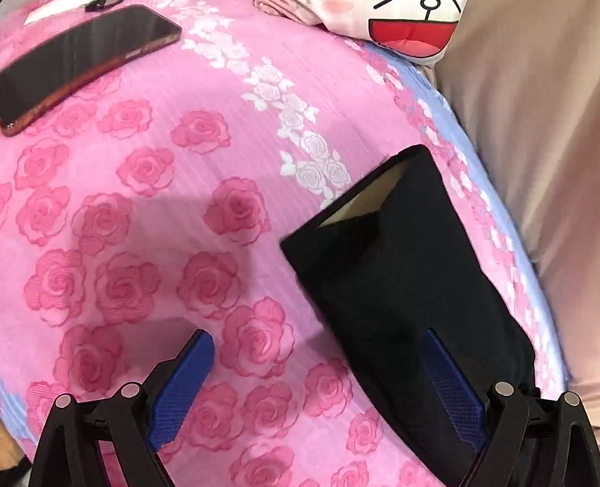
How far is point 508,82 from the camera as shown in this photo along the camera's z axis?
32.3 cm

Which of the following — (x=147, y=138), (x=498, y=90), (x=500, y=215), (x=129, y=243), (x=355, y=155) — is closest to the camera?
(x=129, y=243)

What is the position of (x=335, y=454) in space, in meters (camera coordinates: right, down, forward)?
(0.018, 0.121, 0.122)

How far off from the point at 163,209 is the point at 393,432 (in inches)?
7.77

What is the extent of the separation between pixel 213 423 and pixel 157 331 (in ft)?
0.160

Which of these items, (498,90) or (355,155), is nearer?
(355,155)

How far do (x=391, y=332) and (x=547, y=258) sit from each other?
56.4 centimetres

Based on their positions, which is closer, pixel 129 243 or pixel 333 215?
pixel 129 243

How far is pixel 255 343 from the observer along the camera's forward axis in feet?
0.415

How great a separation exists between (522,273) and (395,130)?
404 mm

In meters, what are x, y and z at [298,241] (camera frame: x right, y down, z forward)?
(-0.001, -0.001, 0.154)

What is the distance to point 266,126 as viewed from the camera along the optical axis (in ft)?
0.597

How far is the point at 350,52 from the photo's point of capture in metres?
0.325

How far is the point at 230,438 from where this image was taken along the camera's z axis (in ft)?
0.332

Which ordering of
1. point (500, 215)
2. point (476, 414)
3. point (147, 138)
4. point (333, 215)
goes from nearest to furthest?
point (476, 414) → point (147, 138) → point (333, 215) → point (500, 215)

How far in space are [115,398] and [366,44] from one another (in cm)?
54.7

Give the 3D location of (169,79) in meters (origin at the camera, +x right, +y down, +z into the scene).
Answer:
(-0.094, -0.118, 0.154)

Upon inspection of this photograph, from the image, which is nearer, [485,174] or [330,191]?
[330,191]

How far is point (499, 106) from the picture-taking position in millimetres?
364

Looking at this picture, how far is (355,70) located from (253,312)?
329 millimetres

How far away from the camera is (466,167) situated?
1.306 ft

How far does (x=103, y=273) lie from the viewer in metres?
0.099

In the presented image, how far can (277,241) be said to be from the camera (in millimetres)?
154
